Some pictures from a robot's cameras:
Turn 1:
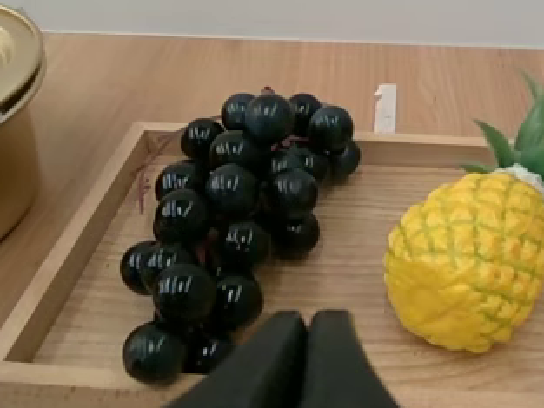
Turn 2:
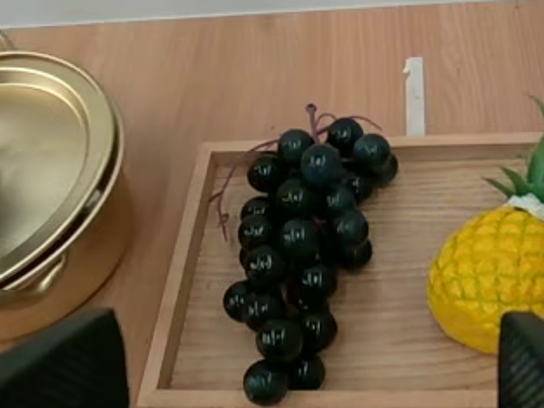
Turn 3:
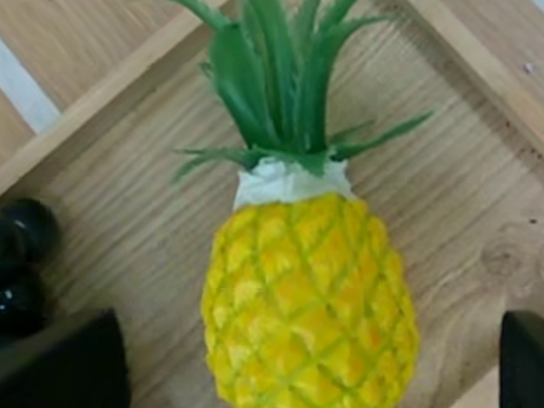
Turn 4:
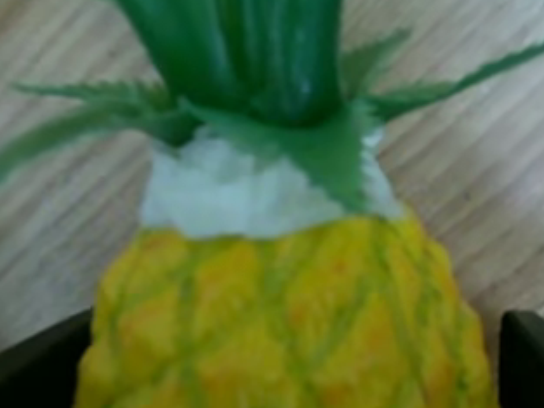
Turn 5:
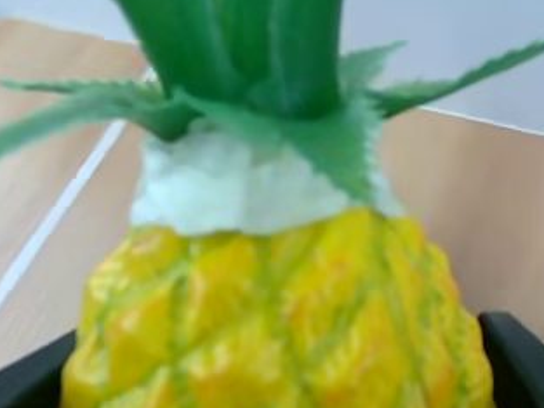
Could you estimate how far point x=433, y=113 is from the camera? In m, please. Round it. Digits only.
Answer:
0.47
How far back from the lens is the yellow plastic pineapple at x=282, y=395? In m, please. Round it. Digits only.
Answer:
0.08
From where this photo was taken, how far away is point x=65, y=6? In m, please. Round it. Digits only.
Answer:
0.59
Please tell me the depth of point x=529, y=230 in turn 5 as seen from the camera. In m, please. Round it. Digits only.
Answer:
0.41
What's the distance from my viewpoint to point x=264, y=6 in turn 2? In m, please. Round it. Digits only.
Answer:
0.51
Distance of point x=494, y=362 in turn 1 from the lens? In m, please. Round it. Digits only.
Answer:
0.25
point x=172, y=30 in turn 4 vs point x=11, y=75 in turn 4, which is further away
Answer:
point x=11, y=75 in turn 4
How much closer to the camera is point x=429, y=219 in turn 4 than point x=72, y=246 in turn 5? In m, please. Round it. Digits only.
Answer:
0.38
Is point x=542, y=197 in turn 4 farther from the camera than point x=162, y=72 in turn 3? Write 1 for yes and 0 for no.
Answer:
0
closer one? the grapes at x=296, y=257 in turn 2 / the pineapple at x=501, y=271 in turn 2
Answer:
pineapple
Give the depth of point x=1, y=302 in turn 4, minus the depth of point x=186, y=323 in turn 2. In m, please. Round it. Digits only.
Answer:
-0.23
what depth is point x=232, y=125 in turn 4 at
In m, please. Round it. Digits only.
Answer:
0.08
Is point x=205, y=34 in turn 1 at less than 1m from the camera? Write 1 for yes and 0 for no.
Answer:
1
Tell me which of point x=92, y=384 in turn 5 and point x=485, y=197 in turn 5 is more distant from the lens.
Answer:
point x=485, y=197 in turn 5
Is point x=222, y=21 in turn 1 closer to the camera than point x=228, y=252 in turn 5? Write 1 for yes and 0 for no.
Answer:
0
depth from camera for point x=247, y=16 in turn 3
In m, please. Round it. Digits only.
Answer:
0.19
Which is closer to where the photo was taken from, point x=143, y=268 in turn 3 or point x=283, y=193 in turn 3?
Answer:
point x=283, y=193 in turn 3
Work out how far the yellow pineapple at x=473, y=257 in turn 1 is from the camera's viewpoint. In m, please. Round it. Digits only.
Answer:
0.22
